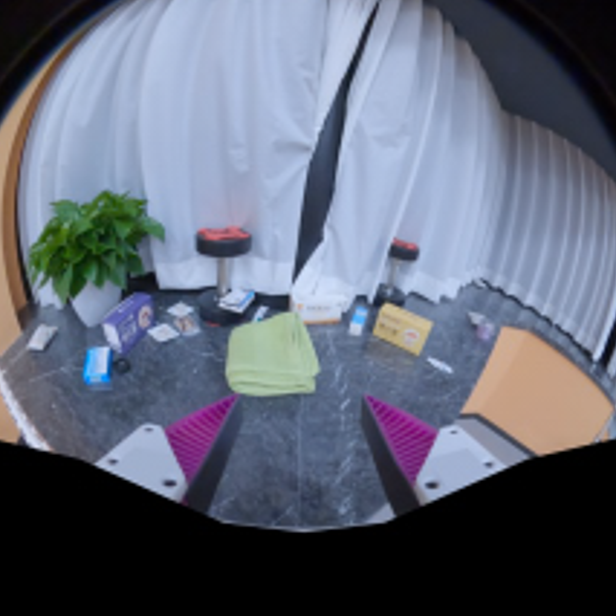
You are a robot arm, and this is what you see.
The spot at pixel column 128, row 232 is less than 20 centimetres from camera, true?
no
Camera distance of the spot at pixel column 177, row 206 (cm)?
61.6 centimetres
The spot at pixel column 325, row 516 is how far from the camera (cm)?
30.1 centimetres
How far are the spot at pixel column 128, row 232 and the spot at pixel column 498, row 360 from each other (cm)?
198.1 centimetres
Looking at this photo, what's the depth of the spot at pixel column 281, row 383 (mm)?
534 millimetres
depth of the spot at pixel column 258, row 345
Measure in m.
0.582 metres
